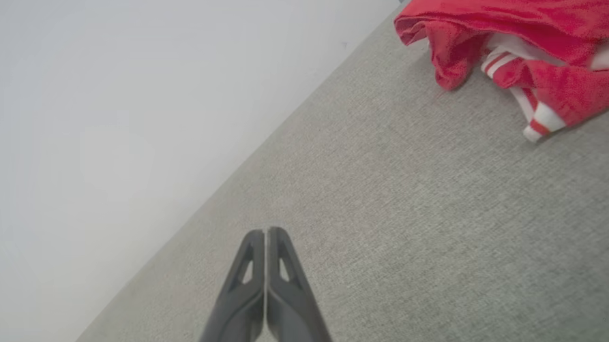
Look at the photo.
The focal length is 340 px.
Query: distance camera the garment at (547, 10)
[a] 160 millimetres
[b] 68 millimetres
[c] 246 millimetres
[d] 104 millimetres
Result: [a] 160 millimetres
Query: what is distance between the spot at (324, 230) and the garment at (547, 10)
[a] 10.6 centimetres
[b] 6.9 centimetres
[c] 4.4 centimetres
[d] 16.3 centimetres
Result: [d] 16.3 centimetres
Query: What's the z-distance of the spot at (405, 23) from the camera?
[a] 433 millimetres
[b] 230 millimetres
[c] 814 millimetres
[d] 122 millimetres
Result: [b] 230 millimetres
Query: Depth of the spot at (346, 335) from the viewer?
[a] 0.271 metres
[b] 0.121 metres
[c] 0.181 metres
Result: [c] 0.181 metres
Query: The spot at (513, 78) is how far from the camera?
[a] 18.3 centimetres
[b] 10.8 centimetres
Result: [a] 18.3 centimetres
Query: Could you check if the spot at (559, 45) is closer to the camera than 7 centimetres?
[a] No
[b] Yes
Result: [a] No
